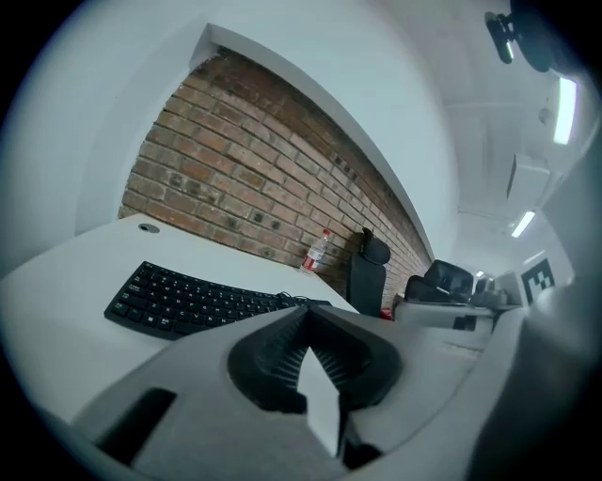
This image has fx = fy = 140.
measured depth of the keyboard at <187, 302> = 17.4 centimeters.
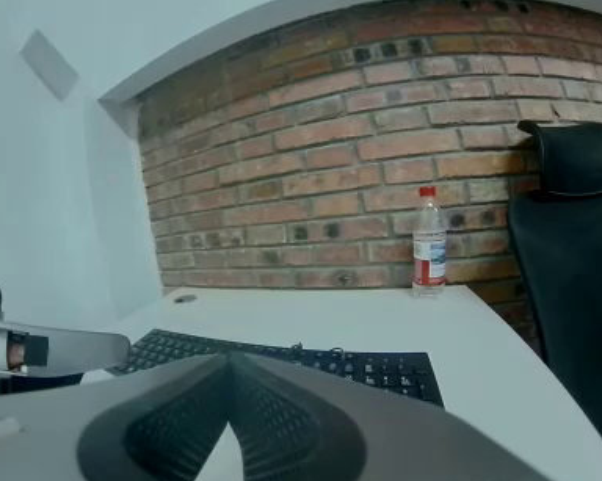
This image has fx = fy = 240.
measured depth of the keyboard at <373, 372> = 28.7 centimeters.
